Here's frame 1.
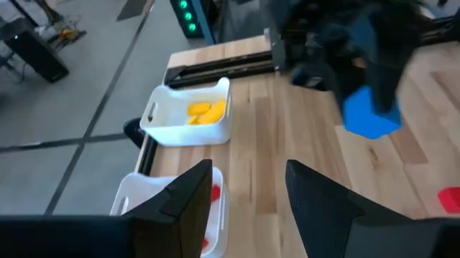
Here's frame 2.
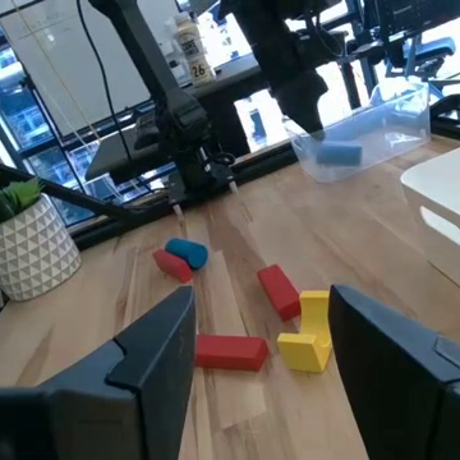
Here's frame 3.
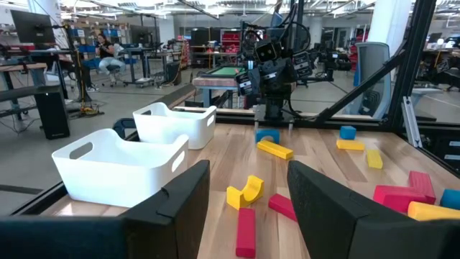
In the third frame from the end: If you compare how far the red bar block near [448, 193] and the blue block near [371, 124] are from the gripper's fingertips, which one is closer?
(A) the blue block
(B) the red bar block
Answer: (A) the blue block
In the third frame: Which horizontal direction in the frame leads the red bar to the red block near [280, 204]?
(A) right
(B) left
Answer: (B) left
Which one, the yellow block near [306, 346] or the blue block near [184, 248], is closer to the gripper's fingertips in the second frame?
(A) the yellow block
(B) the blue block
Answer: (A) the yellow block
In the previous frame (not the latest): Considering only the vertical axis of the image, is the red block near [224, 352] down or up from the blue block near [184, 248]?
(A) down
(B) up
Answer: (A) down
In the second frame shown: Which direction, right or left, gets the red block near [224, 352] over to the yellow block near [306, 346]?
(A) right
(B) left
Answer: (A) right
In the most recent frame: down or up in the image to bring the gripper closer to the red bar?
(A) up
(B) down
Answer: (B) down
